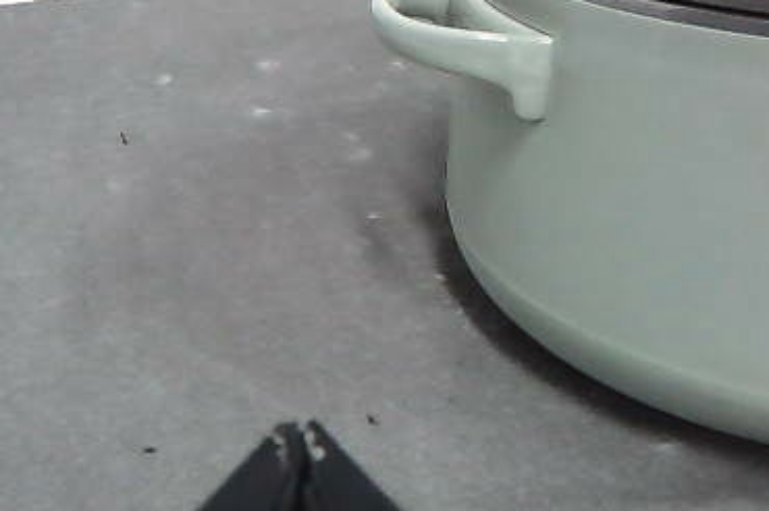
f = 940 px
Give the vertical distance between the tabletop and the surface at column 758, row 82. Around 0.123 m
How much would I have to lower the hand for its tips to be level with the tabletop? Around 0.120 m
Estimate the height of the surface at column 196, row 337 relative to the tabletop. Around 0.000 m
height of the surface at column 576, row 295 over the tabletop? Around 0.047 m
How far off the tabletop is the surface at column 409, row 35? Around 0.120 m
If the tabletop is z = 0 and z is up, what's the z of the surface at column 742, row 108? Around 0.116 m
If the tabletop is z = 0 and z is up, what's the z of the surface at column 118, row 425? Around 0.000 m
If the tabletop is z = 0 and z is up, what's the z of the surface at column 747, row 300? Around 0.065 m
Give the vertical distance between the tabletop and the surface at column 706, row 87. Around 0.119 m
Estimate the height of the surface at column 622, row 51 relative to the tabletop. Around 0.123 m
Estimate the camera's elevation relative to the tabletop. Around 0.214 m
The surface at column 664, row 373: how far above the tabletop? Around 0.033 m
